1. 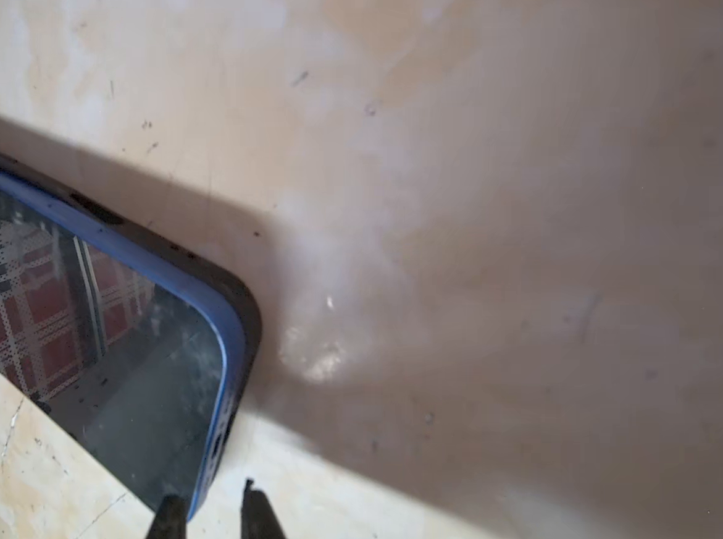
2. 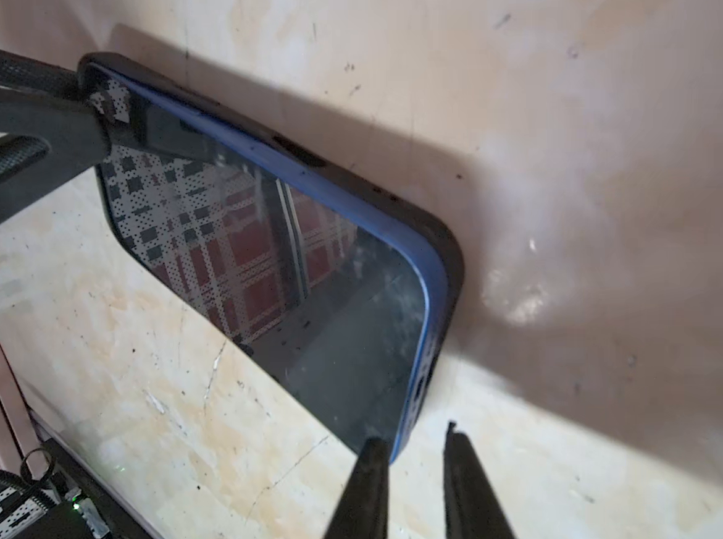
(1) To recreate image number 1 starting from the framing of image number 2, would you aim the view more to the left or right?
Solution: Right
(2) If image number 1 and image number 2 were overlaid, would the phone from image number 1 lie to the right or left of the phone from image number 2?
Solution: Left
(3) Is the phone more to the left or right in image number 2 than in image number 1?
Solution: Right
